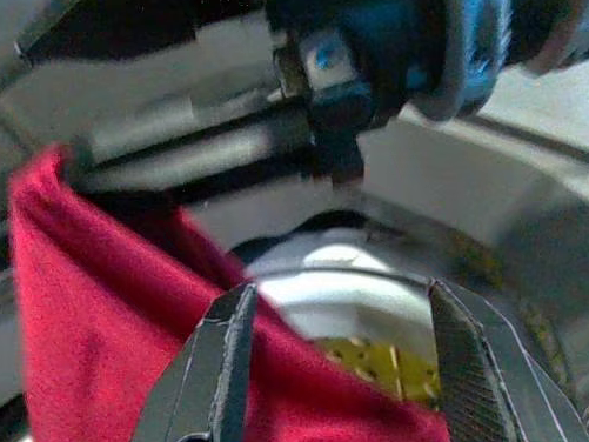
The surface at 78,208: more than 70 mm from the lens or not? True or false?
True.
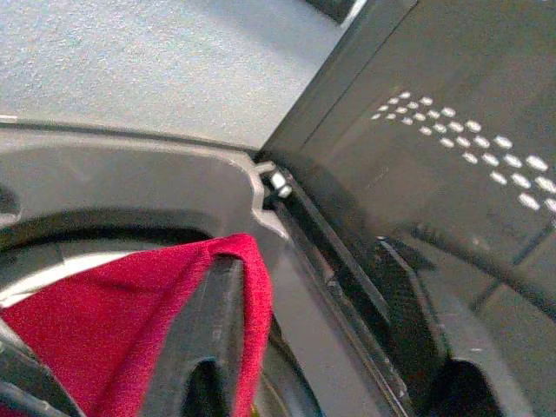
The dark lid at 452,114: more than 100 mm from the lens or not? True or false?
True.
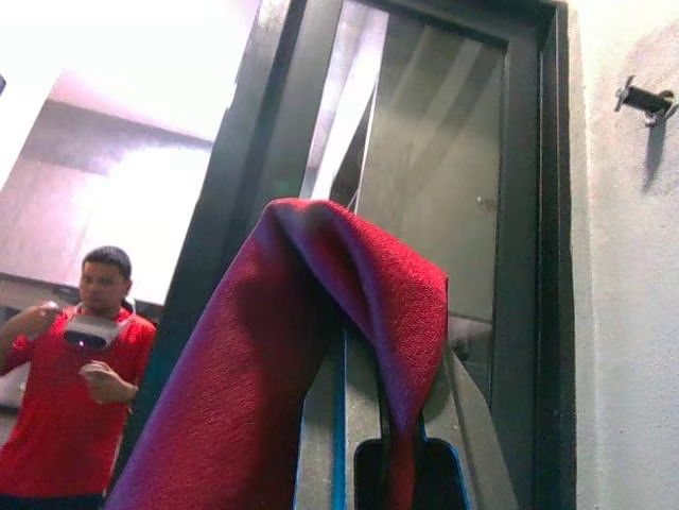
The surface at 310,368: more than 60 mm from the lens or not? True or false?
True.
